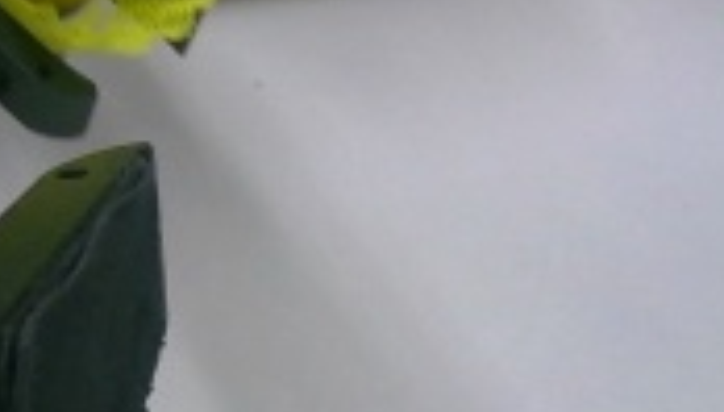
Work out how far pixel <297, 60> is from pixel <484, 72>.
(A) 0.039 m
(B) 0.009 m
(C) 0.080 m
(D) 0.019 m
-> (C) 0.080 m
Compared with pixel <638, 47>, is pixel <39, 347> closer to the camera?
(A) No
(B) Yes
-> (B) Yes
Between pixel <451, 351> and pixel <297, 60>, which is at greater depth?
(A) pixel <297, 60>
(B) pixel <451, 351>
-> (A) pixel <297, 60>
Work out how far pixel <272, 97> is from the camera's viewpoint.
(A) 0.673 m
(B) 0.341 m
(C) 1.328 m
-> (B) 0.341 m
